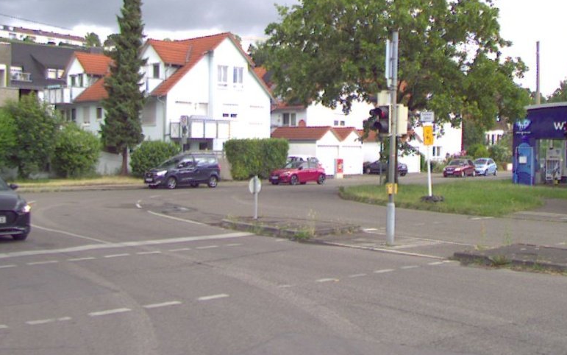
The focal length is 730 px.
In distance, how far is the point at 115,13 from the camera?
42784 mm

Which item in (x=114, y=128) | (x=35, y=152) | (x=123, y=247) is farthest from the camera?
(x=114, y=128)

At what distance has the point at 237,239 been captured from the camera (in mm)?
15135

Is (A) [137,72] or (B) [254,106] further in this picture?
(B) [254,106]

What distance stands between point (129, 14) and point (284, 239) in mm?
30970

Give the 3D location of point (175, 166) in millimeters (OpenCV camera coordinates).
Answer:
(-5566, -579, 37355)

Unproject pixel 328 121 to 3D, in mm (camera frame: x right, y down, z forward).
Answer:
(4064, -4916, 66729)

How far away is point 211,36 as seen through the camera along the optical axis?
54.0 meters

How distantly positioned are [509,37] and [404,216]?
14.7 m

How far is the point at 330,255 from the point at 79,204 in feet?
45.9

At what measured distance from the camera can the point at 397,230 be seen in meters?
17.2

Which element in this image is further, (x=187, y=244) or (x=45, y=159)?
(x=45, y=159)

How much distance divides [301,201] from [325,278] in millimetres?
15803

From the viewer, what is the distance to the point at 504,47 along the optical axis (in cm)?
3280

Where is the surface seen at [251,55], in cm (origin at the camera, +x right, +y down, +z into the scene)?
(-246, -877, 5454)

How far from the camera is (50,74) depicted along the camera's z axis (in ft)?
253

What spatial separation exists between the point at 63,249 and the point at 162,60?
39.7 metres

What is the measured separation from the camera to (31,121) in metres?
36.8

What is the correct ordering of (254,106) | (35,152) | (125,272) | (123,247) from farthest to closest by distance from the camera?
(254,106) → (35,152) → (123,247) → (125,272)

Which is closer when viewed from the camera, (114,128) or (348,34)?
(348,34)

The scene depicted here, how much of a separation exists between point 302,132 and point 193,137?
10.8 metres

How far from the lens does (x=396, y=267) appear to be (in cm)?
1140

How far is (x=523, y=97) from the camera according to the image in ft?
107
